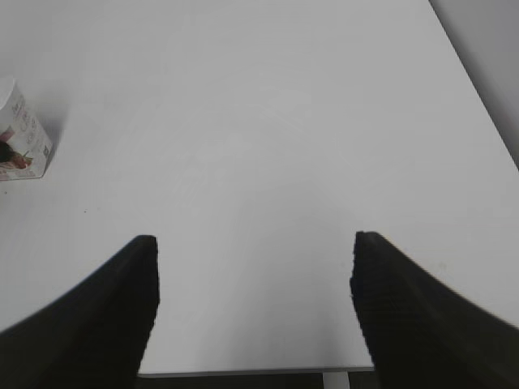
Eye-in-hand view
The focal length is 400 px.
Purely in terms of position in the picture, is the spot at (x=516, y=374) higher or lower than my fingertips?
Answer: Lower
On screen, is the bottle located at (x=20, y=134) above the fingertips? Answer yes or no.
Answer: Yes
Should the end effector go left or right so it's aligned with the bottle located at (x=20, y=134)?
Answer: left
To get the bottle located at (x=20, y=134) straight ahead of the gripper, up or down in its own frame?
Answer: Down
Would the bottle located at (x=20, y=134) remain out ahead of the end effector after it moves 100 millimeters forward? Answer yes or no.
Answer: Yes
